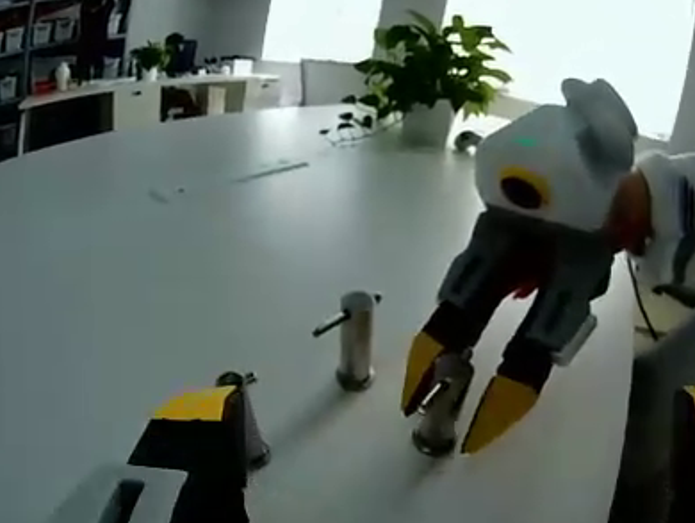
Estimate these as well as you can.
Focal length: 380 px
The camera is separated from point x=469, y=231 by 47 cm.
The camera is separated from point x=284, y=247 by 40 cm.
The camera is separated from point x=531, y=0 by 188 cm.
